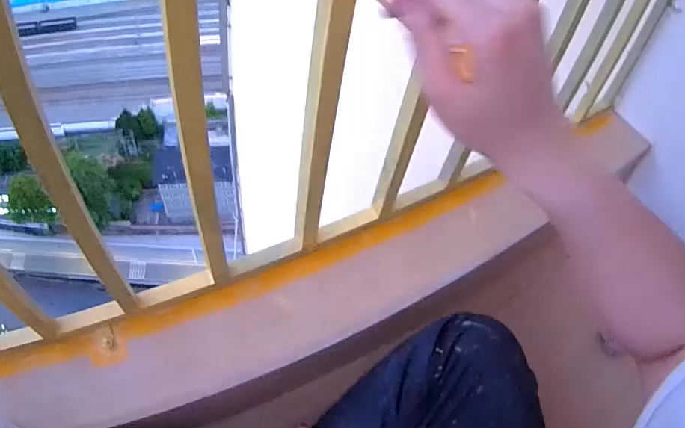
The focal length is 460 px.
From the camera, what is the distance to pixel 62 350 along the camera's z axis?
0.491m

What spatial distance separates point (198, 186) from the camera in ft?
1.315

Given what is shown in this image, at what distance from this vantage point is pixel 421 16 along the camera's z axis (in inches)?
8.74

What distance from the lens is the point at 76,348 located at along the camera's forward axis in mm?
496

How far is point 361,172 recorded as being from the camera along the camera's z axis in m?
0.971

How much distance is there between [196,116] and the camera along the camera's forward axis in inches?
12.95
